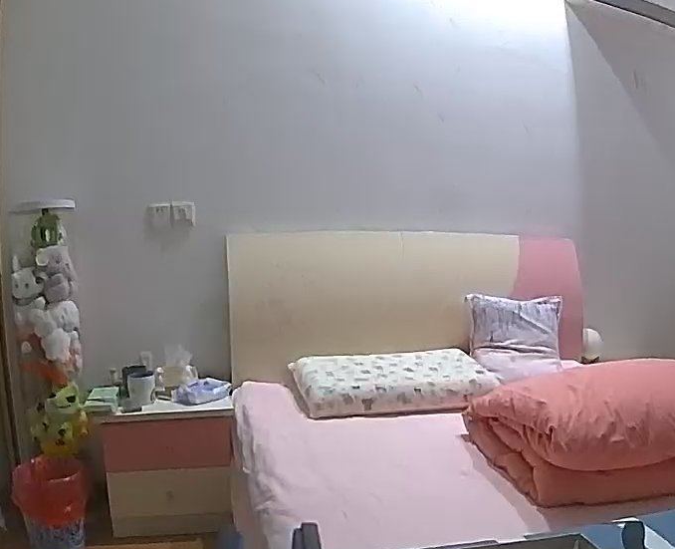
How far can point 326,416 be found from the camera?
1.82 metres

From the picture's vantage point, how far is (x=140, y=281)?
85.26 inches

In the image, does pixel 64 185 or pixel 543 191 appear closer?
pixel 64 185

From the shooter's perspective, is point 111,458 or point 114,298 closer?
point 111,458

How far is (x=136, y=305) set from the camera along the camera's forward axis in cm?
216.2

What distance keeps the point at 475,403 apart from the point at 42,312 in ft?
4.63

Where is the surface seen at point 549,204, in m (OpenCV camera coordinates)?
(0.905, -0.323, 2.518)

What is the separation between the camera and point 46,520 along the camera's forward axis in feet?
5.42

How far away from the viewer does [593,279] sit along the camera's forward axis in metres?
2.57

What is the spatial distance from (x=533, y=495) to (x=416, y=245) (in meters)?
1.23

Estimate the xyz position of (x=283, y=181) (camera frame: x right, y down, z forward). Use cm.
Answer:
(-19.6, -34.9, 227.4)

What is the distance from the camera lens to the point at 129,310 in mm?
2157

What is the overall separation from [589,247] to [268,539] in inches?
79.64

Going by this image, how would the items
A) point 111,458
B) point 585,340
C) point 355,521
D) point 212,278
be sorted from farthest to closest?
1. point 585,340
2. point 212,278
3. point 111,458
4. point 355,521

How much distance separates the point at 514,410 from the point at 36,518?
146.9 centimetres

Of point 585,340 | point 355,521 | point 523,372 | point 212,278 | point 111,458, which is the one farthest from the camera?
point 585,340

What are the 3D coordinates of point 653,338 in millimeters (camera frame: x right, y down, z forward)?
(1525, 238, 2660)

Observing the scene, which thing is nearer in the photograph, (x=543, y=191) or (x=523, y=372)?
(x=523, y=372)

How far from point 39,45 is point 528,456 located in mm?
2180

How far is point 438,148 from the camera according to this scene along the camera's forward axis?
7.894 ft

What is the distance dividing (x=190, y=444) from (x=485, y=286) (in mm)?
1274

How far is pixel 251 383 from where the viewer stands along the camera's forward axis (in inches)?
85.76

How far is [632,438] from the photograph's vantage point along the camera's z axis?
3.876ft
